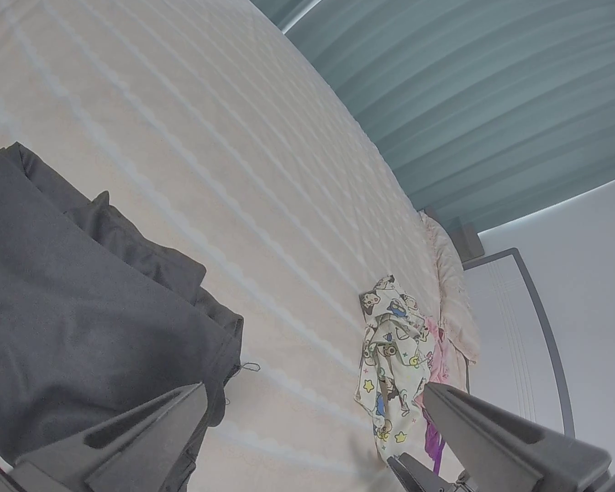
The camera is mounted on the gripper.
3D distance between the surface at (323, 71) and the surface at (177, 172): 1.33 meters
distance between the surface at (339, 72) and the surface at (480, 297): 1.51 meters
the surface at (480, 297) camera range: 1.15 meters
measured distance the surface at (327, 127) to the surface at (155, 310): 0.71 meters
